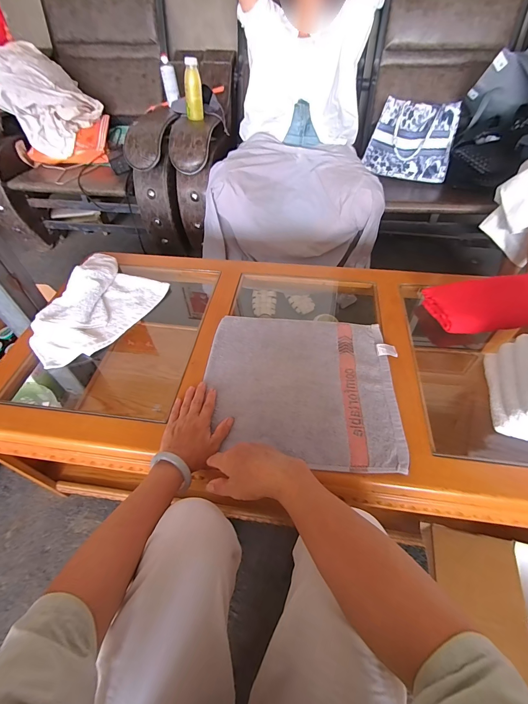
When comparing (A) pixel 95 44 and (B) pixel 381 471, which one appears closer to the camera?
(B) pixel 381 471

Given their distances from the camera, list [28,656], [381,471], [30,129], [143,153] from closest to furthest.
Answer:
[28,656] → [381,471] → [143,153] → [30,129]

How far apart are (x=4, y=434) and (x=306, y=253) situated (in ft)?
3.387

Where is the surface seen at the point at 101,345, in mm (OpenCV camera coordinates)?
(-348, -14, 675)

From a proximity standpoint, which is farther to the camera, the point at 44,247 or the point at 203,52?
the point at 44,247

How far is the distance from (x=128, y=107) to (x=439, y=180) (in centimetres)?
140.9

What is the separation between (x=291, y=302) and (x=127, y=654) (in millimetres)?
1097

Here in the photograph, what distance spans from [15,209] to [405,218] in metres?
1.633

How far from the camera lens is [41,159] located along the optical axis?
54.67 inches

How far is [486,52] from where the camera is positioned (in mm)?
1265

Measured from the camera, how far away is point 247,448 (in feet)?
1.334

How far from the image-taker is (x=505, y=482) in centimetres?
48.4

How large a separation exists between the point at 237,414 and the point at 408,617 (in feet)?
1.187

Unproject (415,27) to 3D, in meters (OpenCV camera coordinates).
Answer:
(0.604, -1.291, 1.256)

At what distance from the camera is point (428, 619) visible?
0.264m

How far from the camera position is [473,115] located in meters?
1.226

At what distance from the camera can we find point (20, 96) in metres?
1.240

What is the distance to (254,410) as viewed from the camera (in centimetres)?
57.2

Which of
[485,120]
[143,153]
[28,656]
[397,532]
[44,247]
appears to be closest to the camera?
[28,656]

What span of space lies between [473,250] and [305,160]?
921 mm

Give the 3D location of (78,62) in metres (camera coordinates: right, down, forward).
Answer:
(-0.831, -1.300, 1.420)

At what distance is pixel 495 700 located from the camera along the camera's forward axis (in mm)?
222

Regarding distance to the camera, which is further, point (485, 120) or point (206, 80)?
point (206, 80)
